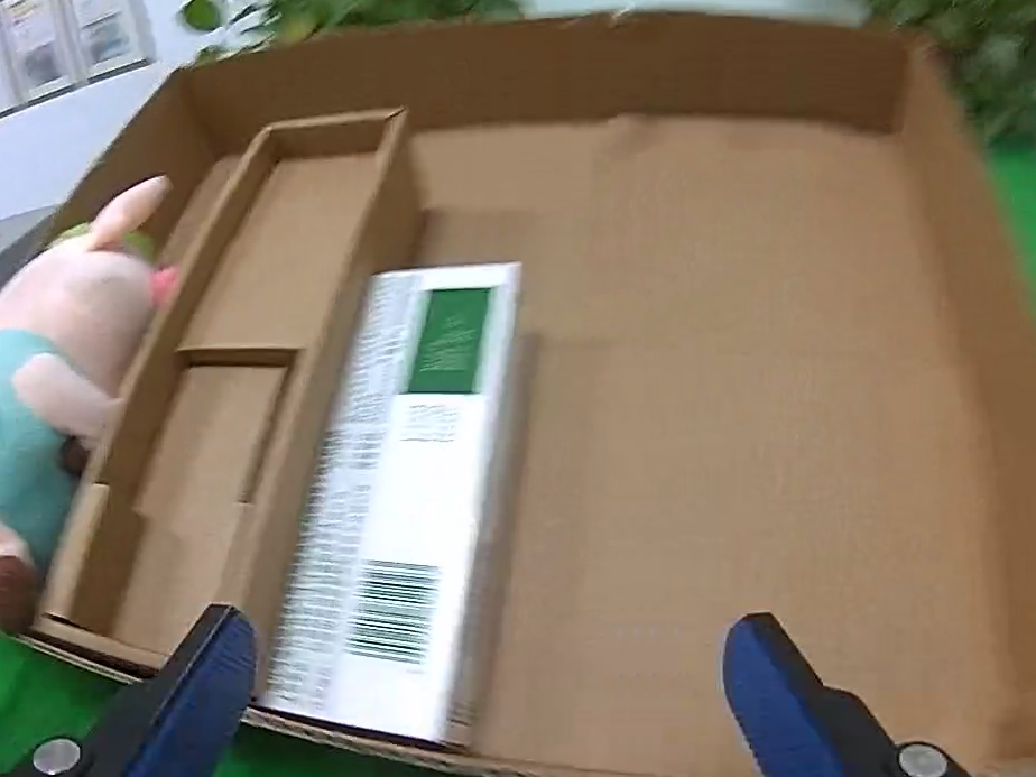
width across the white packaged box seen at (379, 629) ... 6.5 cm
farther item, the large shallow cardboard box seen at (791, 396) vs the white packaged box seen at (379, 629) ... the large shallow cardboard box
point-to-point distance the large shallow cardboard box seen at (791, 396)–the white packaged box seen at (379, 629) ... 17.9 cm
